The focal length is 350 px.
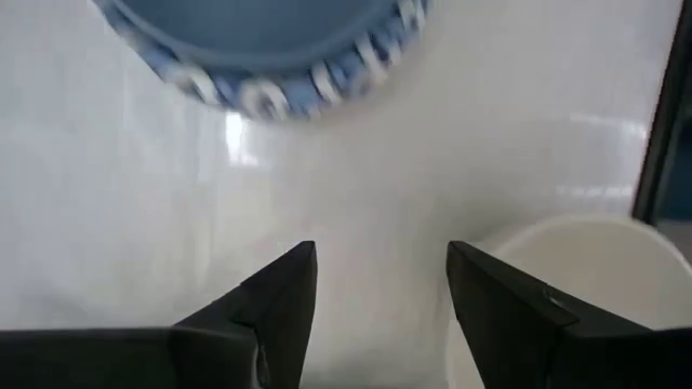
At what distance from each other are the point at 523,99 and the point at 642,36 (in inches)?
3.55

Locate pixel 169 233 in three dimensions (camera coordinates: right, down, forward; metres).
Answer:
(-0.114, 0.022, 0.220)

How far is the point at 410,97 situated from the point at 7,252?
0.907 feet

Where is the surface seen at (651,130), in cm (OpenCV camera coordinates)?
(20.5, -4.6, 23.5)

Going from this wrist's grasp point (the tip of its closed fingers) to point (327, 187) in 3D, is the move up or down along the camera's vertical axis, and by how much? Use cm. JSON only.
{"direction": "up", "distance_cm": 2.6}

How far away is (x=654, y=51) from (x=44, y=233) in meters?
0.417

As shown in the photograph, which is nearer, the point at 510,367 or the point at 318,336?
the point at 510,367

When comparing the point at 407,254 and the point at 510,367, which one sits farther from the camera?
the point at 407,254

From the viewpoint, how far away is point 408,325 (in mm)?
234

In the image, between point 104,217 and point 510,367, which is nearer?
point 510,367

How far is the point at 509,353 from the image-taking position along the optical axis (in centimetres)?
7.2

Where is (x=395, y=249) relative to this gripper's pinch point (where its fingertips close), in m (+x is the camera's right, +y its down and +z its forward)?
(0.020, 0.014, 0.118)

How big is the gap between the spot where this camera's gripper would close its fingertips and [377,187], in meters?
0.116

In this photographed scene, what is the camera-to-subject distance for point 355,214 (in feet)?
0.729

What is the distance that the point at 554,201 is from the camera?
0.236 metres

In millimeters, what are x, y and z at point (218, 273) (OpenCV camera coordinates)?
(-81, 47, 218)

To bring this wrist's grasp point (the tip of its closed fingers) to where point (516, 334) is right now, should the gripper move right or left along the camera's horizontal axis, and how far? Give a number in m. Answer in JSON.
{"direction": "right", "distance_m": 0.023}

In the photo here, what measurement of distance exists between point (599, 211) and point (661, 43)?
0.382 ft

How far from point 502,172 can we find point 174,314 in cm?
23.0

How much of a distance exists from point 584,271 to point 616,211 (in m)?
0.049

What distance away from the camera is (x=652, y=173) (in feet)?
0.779

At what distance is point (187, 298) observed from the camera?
0.218 m

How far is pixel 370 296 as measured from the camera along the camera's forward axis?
0.753ft

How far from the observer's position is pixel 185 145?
0.722 feet

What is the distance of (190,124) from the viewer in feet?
0.720
